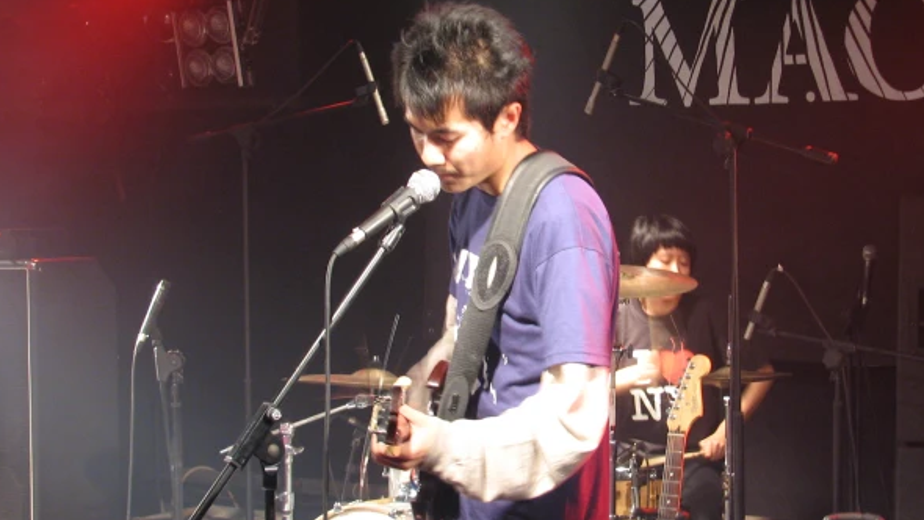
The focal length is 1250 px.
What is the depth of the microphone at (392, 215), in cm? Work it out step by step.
Opposite edges: (336, 257), (430, 170)
True size parallel to the image plane ≈ 25.8 cm
Size in pixels = √((430 − 336)² + (257 − 170)²) = 128 px
Distance = focal length × true size ÷ size in pixels = 1250 × 25.8 ÷ 128 = 252.0 cm
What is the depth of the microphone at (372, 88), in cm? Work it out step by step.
Opposite edges: (358, 41), (385, 126)
True size parallel to the image plane ≈ 38.2 cm
Size in pixels = √((385 − 358)² + (126 − 41)²) = 89 px
Distance = focal length × true size ÷ size in pixels = 1250 × 38.2 ÷ 89 = 536.5 cm
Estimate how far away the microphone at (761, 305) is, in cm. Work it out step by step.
Opposite edges: (778, 263), (745, 340)
True size parallel to the image plane ≈ 34.3 cm
Size in pixels = √((778 − 745)² + (340 − 263)²) = 84 px
Distance = focal length × true size ÷ size in pixels = 1250 × 34.3 ÷ 84 = 510.4 cm
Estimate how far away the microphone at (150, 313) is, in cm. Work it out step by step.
Opposite edges: (165, 279), (141, 343)
True size parallel to the image plane ≈ 25.5 cm
Size in pixels = √((165 − 141)² + (343 − 279)²) = 68 px
Distance = focal length × true size ÷ size in pixels = 1250 × 25.5 ÷ 68 = 468.8 cm
